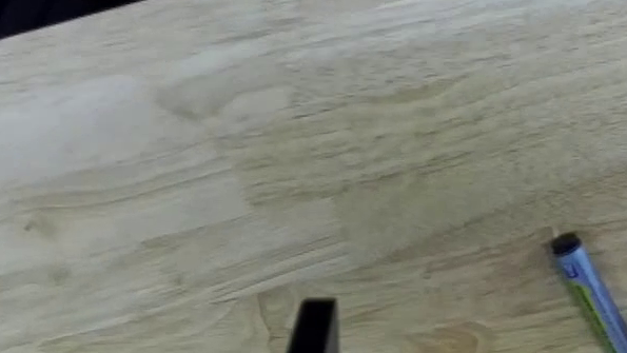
Can you tell how far the marker near (601, 314) is from the camera? Use mm. Return JSON.
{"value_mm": 455}
please estimate depth for the point at (277, 77)
Use mm. Return JSON.
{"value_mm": 472}
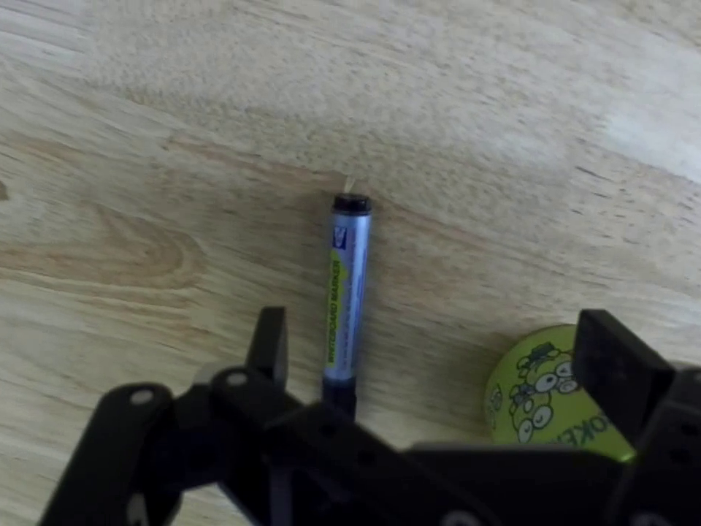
Can you tell how far the mug near (536, 398) is from the camera? Use mm. Return JSON.
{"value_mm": 239}
please estimate depth for the point at (570, 247)
Use mm. Return JSON.
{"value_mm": 266}
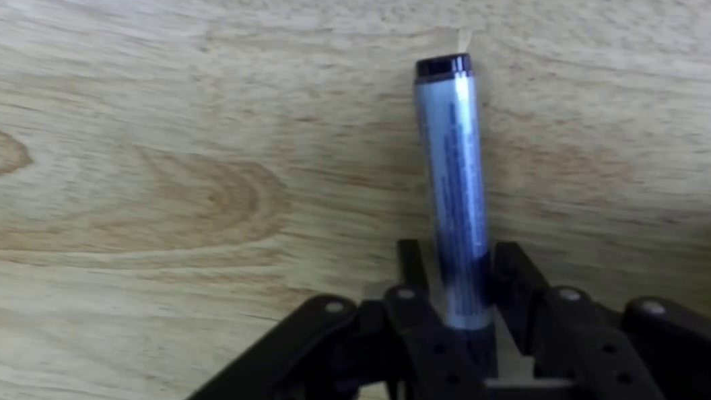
Can you tell how far the point at (295, 3) is from the camera? Use mm. Return JSON.
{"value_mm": 162}
please estimate depth for the point at (320, 86)
Use mm. Return JSON.
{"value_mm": 167}
